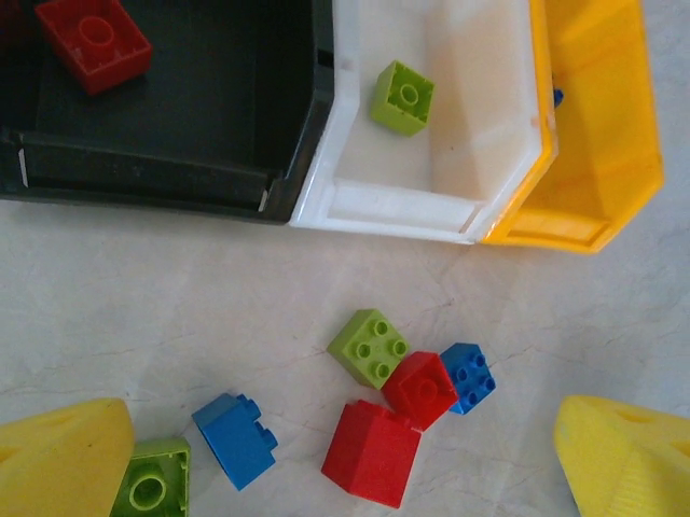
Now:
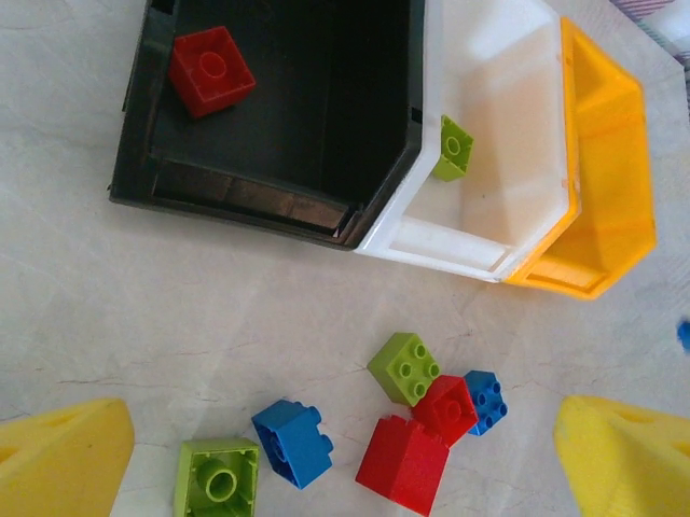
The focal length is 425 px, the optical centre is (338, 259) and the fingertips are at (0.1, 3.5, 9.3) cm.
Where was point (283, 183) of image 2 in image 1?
[183, 156]
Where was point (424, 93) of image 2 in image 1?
[335, 31]
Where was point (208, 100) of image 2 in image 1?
[93, 72]
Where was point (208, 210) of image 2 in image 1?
[102, 196]
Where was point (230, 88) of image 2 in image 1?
[120, 56]
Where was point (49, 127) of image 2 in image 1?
out of view
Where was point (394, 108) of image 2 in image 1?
[304, 54]
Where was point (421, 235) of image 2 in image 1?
[364, 199]
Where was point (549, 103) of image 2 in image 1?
[513, 29]
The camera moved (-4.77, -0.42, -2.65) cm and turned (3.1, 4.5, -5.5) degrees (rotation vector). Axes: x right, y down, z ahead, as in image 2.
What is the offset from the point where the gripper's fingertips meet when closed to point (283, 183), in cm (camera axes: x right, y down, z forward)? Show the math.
Match in image 1: (183, 156)
Lens distortion: small
Without the rotation = (183, 156) rotated by (-3.1, -4.5, 5.5) degrees = (156, 161)
Parallax in x = 156 - 283 = -127 px
Pixels from centre = 156 - 338 = -182 px
Depth = (focal length · move right - pixels from centre · move ahead) / parallax = (425 · (-4.77) - (-182) · (-2.65)) / (-127) = (-2027.25 - 482.3) / (-127) = -2509.55 / (-127) = 19.8 cm
Right of the camera = (x - centre x) · depth / focal length = (283 - 338) · 19.8 / 425 = -2.6 cm
Down from the camera = (y - centre y) · depth / focal length = (183 - 259) · 19.8 / 425 = -3.5 cm
Offset = (right, down, depth) - fingertips = (-2.6, -3.5, 19.8) - (0.1, 3.5, 9.3) = (-2.7, -7.0, 10.5) cm
Is that point where the fingertips would close? no
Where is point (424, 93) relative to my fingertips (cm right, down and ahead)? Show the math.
Match in image 1: (335, 31)
Lens distortion: small
Without the rotation = (335, 31) rotated by (-3.1, -4.5, 5.5) degrees = (322, 59)
Parallax in x = 322 - 424 = -102 px
Pixels from centre = 322 - 338 = -16 px
Depth = (focal length · move right - pixels from centre · move ahead) / parallax = (425 · (-4.77) - (-16) · (-2.65)) / (-102) = (-2027.25 - 42.4) / (-102) = -2069.65 / (-102) = 20.3 cm
Right of the camera = (x - centre x) · depth / focal length = (424 - 338) · 20.3 / 425 = 4.1 cm
Down from the camera = (y - centre y) · depth / focal length = (93 - 259) · 20.3 / 425 = -7.9 cm
Offset = (right, down, depth) - fingertips = (4.1, -7.9, 20.3) - (0.1, 3.5, 9.3) = (4.0, -11.4, 11.0) cm
Is that point where the fingertips would close? no
